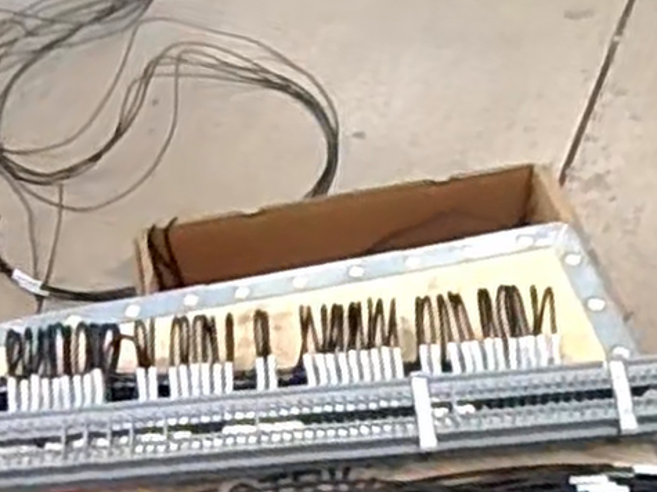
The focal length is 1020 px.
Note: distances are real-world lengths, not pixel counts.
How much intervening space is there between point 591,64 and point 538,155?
0.748ft

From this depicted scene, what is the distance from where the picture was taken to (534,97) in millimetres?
1473

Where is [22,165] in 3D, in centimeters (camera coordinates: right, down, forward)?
(-42.7, -11.3, 140.8)

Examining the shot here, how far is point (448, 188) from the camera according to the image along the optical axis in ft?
3.30

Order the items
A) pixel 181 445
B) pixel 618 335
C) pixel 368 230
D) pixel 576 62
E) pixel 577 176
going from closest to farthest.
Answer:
1. pixel 181 445
2. pixel 618 335
3. pixel 368 230
4. pixel 577 176
5. pixel 576 62

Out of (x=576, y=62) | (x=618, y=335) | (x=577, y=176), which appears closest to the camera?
(x=618, y=335)

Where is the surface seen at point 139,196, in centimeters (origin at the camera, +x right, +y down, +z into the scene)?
(-24.5, -6.3, 131.1)

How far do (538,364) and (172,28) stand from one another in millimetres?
1047

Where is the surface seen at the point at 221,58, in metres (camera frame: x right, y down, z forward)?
(-0.158, -0.279, 1.507)

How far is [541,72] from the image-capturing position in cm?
151.1

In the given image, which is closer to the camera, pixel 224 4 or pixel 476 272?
pixel 476 272

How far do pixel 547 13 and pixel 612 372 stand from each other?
1145 mm

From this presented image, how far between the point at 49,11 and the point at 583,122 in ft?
2.88

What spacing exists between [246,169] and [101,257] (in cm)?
23.1

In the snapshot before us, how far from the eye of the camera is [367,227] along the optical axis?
100.5cm

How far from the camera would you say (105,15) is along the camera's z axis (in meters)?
1.65

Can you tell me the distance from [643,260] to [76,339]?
83.1 cm

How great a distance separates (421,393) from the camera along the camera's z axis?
0.58m

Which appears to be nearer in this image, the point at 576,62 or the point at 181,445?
the point at 181,445

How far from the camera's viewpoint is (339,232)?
100.1 centimetres

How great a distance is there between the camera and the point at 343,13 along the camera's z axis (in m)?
1.64

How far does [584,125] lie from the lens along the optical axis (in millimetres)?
1425

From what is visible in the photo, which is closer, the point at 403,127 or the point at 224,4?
the point at 403,127
